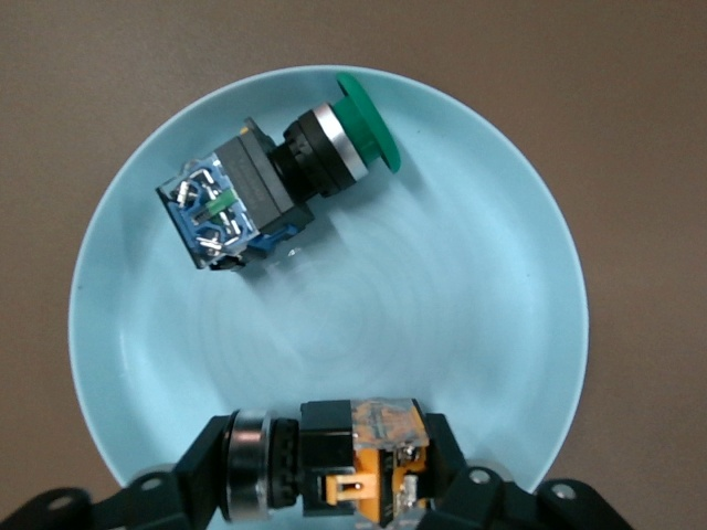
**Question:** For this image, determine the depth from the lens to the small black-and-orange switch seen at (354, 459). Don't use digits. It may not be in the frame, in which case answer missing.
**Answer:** Twelve centimetres.

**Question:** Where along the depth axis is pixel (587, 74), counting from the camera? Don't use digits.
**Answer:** Sixteen centimetres.

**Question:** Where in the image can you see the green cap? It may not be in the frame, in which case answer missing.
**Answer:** (367, 122)

